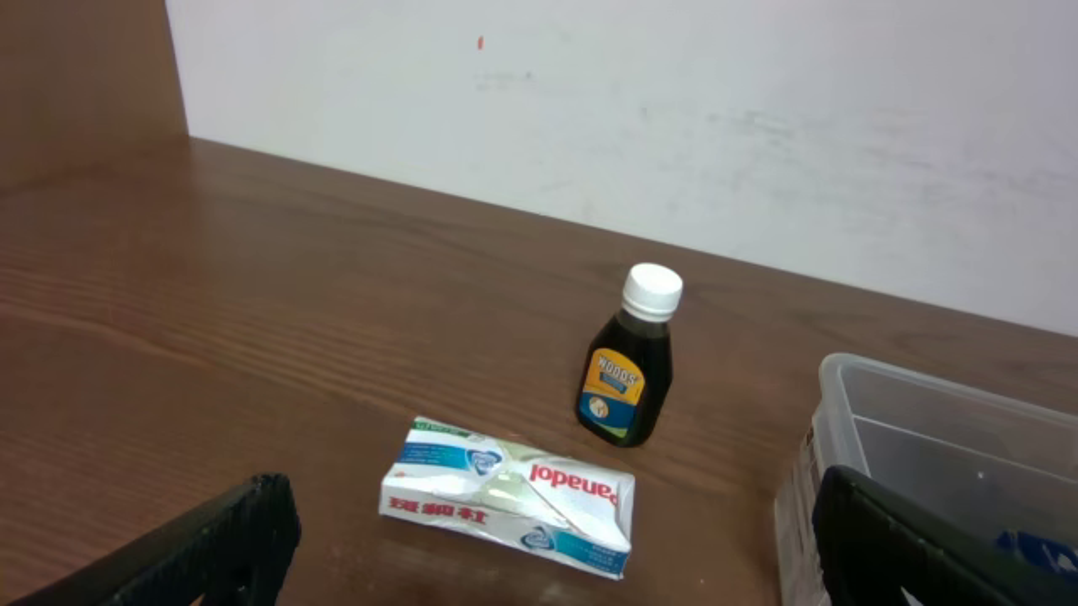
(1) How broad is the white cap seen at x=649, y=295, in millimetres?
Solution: 30
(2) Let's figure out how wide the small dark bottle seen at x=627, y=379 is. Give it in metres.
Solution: 0.046
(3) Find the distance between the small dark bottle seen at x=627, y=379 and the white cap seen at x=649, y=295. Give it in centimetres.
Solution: 5.5
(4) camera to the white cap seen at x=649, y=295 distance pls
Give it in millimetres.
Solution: 290
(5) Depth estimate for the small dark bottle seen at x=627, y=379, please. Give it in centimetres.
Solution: 31.5
